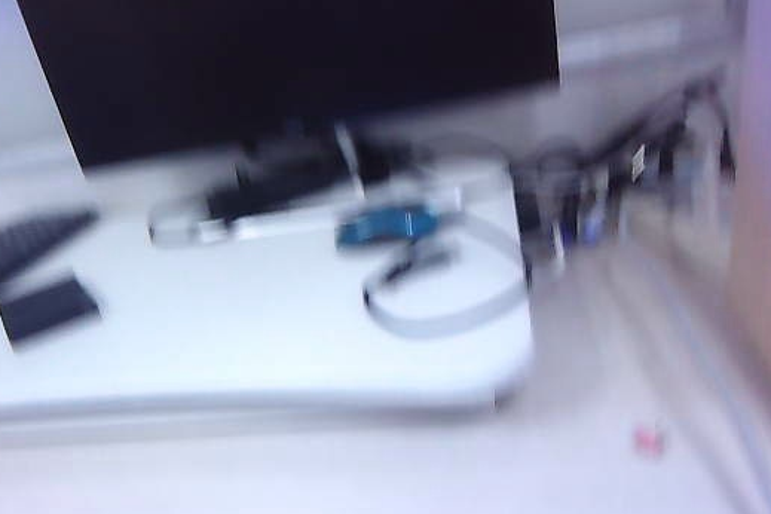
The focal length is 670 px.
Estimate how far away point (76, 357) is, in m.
0.556
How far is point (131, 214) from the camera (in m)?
0.911
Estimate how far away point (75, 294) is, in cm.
65.4
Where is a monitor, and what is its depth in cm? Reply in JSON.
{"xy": [164, 63], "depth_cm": 72.1}
